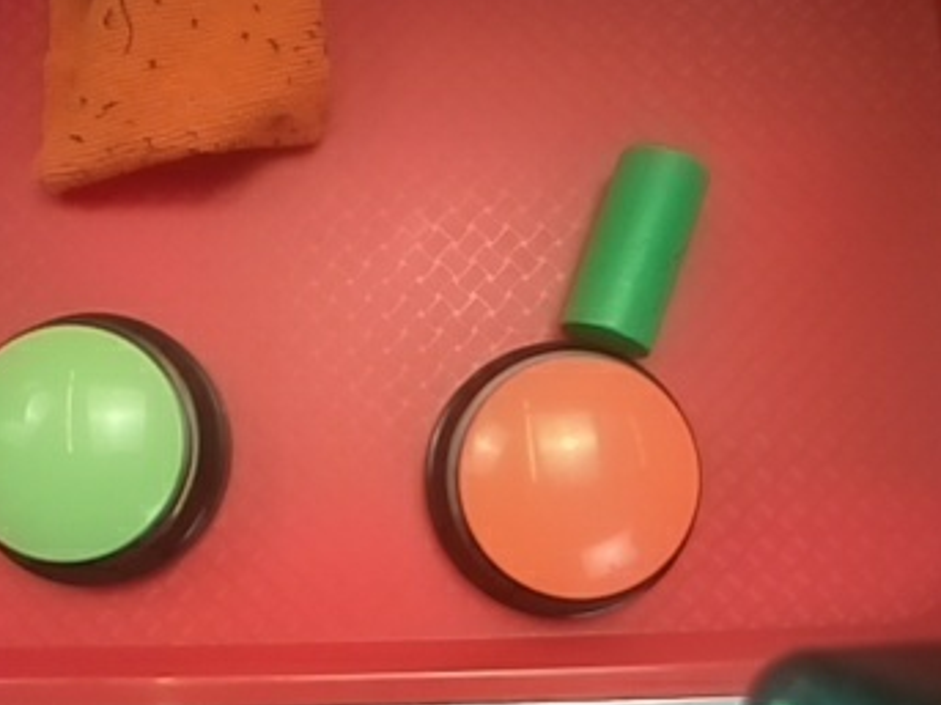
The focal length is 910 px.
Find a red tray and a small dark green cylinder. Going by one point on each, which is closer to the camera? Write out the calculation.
Red tray: pixel (860, 105), depth ≈ 31.1 cm
Small dark green cylinder: pixel (635, 248), depth ≈ 27.7 cm
Compare the depths: 27.7 < 31.1
Closer: small dark green cylinder
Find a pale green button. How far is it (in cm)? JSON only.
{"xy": [80, 448], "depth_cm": 26.7}
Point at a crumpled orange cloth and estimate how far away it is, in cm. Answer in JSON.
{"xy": [179, 12], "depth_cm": 27.2}
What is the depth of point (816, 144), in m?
0.309
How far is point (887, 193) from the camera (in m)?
0.309
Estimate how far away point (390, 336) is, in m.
0.301
